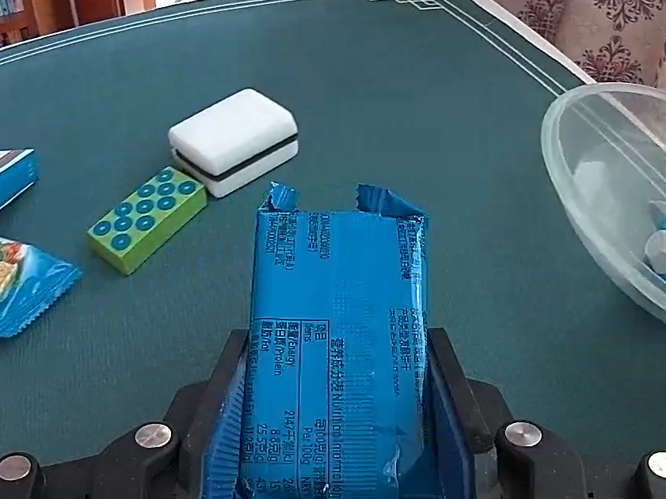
(1) Nudge the green studded block @ (146, 229) a little rightward in the picture: are the blue snack packet @ (340, 340) and the green studded block @ (146, 229) then closer together or further apart?
Solution: Closer together
(2) Suppose a tracker confused the two and placed the green studded block @ (146, 229) at the blue snack packet @ (340, 340)'s location. In the image, is its error toward the left or right?
Solution: Right
(3) In a depth map from this camera where larger values mean farther, would the green studded block @ (146, 229) have a larger value than the blue snack packet @ (340, 340)?
Solution: Yes
